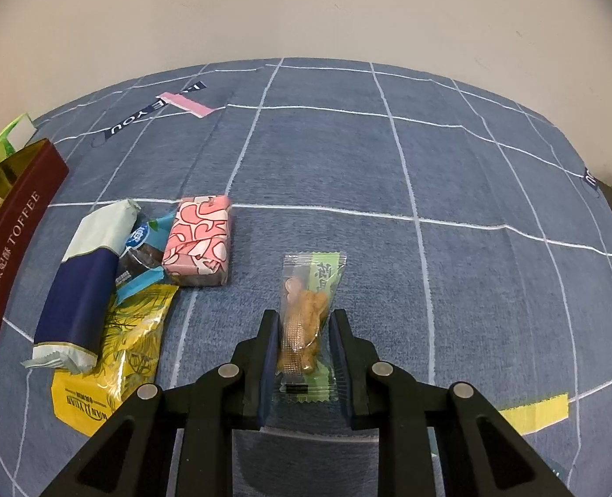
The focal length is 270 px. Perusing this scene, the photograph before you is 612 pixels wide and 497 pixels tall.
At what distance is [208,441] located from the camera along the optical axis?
49 mm

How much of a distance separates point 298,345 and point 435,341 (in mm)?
71

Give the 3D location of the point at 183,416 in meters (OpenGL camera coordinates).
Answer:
(-0.035, -0.049, -0.061)

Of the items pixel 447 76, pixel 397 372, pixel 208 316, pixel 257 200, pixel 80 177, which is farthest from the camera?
pixel 447 76

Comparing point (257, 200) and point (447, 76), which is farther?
point (447, 76)

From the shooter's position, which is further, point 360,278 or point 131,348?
point 360,278

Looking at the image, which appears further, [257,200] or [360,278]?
[257,200]

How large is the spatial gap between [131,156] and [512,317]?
0.33 meters

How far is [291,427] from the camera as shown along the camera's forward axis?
0.10 m

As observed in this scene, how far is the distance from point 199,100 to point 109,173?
0.13m

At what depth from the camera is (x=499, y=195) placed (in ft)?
0.58

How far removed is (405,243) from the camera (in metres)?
0.15

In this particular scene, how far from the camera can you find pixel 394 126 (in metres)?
0.22

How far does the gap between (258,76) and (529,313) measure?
1.194 ft

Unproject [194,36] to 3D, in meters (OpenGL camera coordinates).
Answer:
(-0.172, 0.329, -0.297)

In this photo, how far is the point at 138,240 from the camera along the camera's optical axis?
0.405ft

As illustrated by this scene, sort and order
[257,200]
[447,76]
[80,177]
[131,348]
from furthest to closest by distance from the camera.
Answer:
[447,76] → [80,177] → [257,200] → [131,348]

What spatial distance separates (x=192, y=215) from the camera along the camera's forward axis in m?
0.14

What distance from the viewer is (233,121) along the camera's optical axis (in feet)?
0.74

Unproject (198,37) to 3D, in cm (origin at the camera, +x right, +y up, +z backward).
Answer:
(-16.4, 32.7, -29.8)

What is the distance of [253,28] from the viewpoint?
29.1cm

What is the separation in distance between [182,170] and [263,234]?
9.5 centimetres

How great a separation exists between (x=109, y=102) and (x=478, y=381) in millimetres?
538
